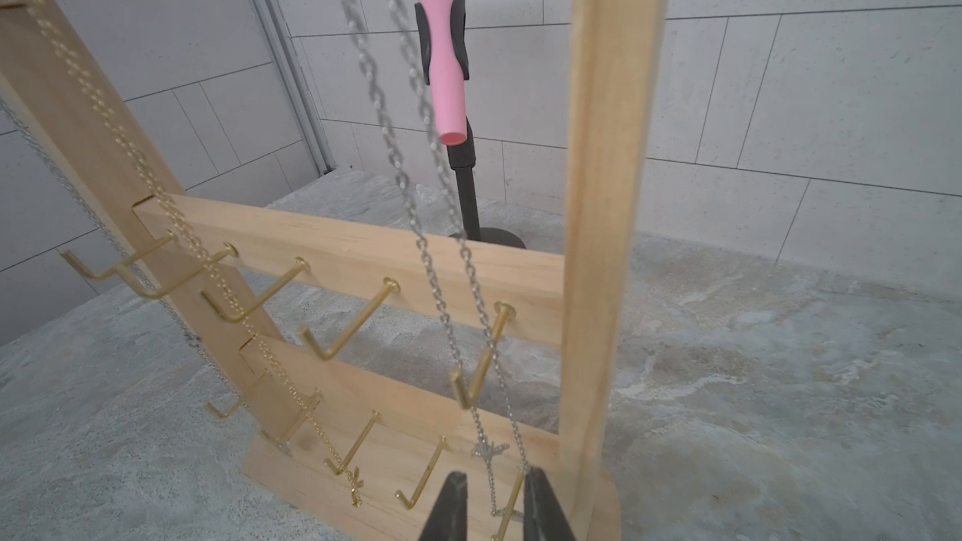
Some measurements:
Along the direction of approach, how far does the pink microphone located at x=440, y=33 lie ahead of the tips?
About 9.5 inches along the axis.
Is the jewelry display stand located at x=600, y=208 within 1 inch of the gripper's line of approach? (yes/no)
No
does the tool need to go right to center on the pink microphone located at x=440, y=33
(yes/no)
No
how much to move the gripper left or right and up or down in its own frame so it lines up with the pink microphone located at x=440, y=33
It's 1.5 inches left and 4.3 inches up.
